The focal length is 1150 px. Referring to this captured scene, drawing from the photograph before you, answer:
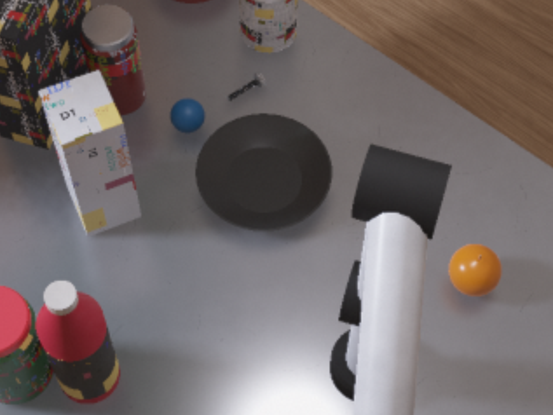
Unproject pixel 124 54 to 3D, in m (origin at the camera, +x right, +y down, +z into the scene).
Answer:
(-0.175, -0.176, 1.328)

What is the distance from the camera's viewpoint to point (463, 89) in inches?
88.79

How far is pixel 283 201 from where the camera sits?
1.375m

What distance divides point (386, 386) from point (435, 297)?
0.467 meters

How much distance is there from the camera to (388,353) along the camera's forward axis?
2.847ft

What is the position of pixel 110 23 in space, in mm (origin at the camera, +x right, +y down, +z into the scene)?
(-190, -211, 1320)

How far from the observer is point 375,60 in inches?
58.29

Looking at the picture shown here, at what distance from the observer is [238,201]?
4.508ft

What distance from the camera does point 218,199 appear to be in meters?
1.364

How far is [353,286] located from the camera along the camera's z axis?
1084 mm

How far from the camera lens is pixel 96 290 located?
1.322m

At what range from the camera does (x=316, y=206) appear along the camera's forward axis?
134.8 cm

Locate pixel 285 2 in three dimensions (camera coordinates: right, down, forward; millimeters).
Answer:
(11, -251, 1398)
